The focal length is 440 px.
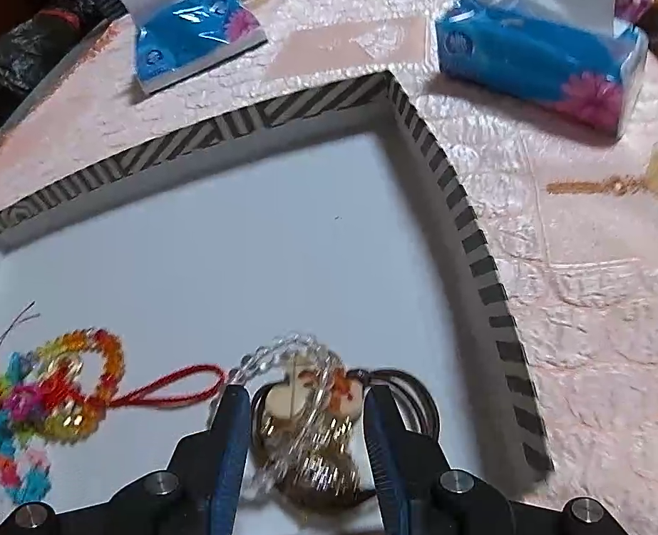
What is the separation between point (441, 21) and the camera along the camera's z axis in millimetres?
254

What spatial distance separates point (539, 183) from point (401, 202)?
0.252 feet

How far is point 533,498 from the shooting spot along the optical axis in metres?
0.129

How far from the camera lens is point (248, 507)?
0.148m

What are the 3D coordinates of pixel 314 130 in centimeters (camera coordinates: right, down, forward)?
(-0.8, -8.4, 26.2)

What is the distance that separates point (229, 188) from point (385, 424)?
0.199 metres

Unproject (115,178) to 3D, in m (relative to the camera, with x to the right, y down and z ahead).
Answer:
(-0.142, -0.061, 0.266)

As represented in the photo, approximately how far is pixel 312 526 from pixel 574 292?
0.144 meters

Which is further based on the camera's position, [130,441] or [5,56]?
[5,56]

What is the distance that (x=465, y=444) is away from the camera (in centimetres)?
14.5

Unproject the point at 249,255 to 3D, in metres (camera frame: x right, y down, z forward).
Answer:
(-0.041, -0.006, 0.223)

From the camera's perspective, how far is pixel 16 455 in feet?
0.584

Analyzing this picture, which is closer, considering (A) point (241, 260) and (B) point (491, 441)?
(B) point (491, 441)

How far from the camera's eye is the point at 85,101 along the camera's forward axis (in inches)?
17.37

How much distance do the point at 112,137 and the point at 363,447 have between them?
0.350m

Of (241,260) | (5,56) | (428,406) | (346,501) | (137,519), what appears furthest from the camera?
(5,56)

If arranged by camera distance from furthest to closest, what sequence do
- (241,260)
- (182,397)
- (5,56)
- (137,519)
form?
(5,56), (241,260), (182,397), (137,519)

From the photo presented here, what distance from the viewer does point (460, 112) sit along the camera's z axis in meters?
0.260

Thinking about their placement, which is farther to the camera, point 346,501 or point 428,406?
point 428,406

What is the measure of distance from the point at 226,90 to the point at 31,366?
268 millimetres

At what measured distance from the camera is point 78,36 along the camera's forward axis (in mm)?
804

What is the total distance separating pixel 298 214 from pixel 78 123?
33.4cm

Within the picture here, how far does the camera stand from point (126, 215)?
26.9cm
